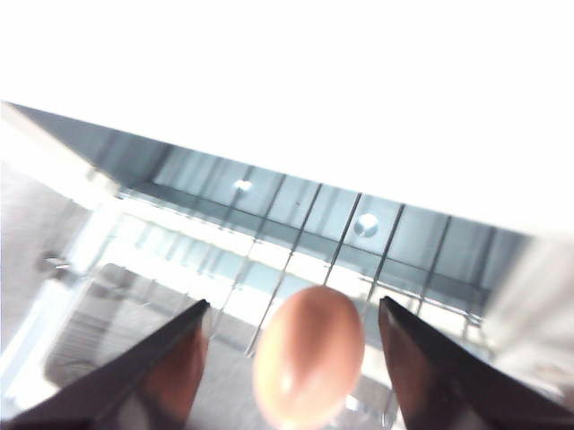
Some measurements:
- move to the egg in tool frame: 0.4 centimeters to the right, then 3.0 centimeters down, then 1.3 centimeters forward.
